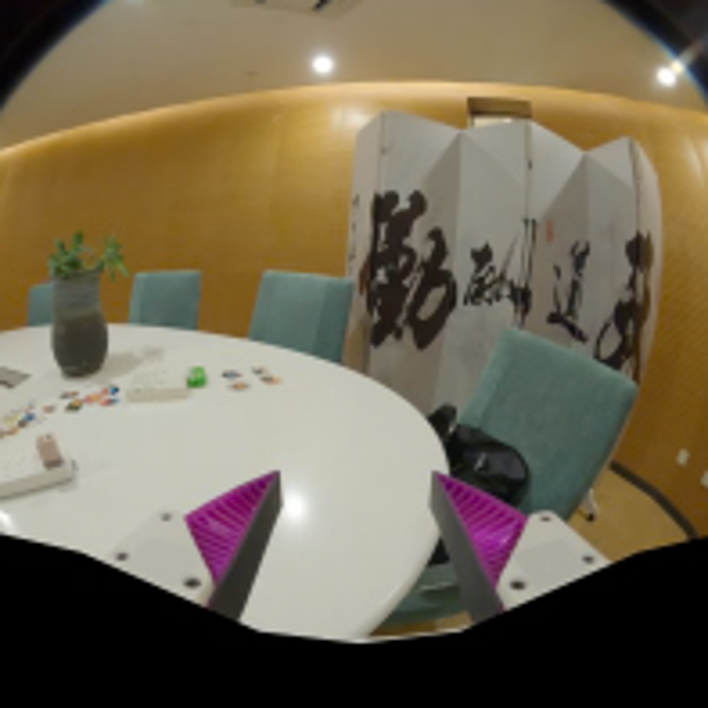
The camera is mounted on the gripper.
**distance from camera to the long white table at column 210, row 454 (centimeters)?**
Approx. 44.6 cm.

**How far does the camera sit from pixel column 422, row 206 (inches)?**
Approx. 54.0 in.

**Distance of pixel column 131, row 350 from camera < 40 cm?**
No.

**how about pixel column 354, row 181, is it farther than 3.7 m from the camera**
No.

